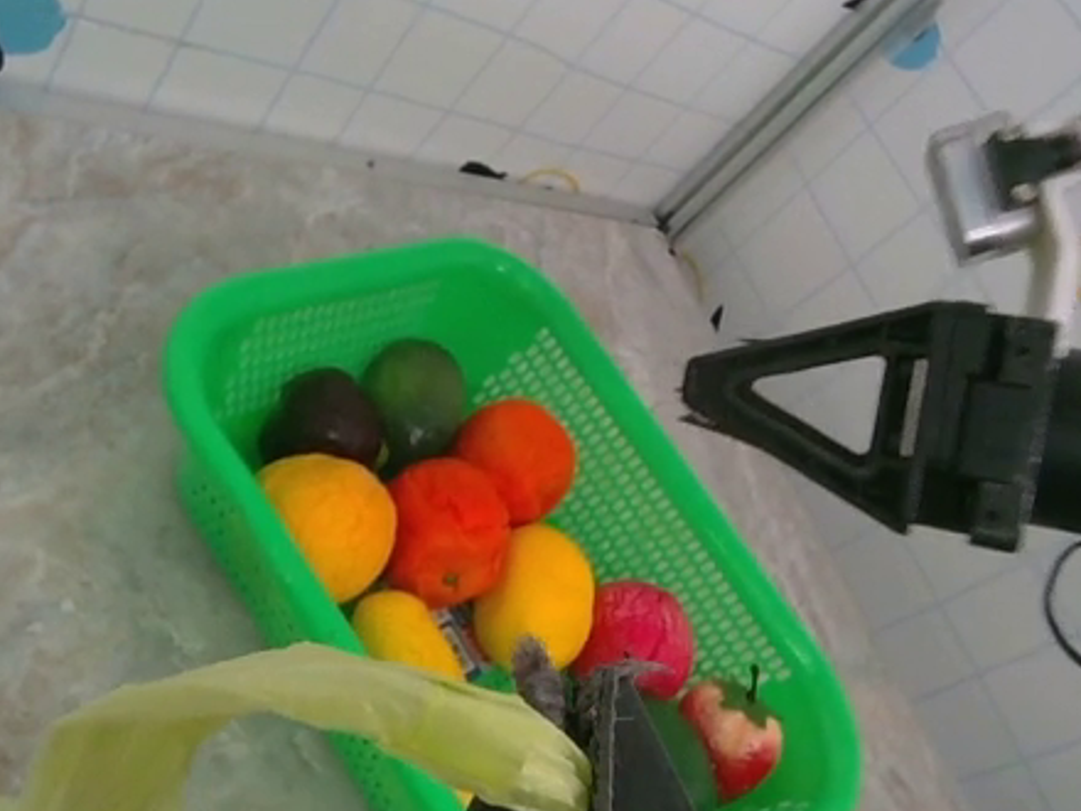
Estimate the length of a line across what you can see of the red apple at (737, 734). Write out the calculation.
Actual size: about 5.7 cm
Edges: (715, 680), (759, 784)
Apparent size = sqrt((759 - 715)^2 + (784 - 680)^2) = 113 px
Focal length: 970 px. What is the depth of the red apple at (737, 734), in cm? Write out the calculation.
Distance from the camera = focal length * actual size / apparent size = 970 * 5.7 / 113 = 48.9 cm
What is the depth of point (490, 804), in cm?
6.8
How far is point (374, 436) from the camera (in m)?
0.492
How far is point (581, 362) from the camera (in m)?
0.574
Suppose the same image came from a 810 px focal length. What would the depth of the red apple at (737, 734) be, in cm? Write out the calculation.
Distance from the camera = focal length * actual size / apparent size = 810 * 5.7 / 113 = 40.9 cm
